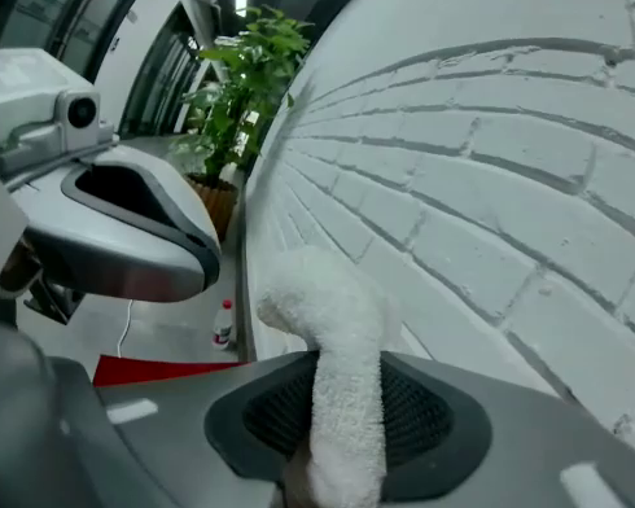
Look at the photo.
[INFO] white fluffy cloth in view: yep
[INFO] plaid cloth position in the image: not in this picture
